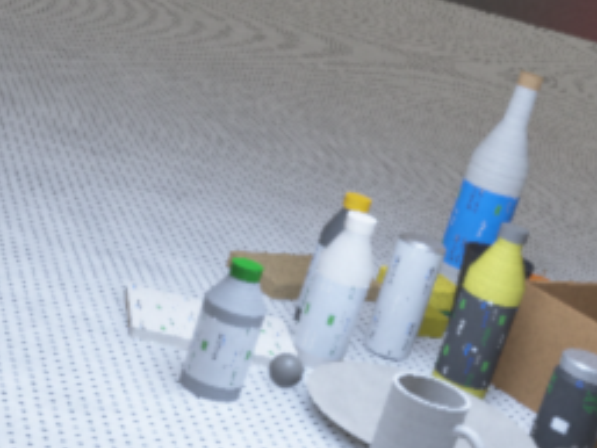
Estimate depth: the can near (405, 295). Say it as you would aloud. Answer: Five feet
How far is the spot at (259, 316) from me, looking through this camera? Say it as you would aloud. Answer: Four feet
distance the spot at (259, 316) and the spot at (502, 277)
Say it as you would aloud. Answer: One foot
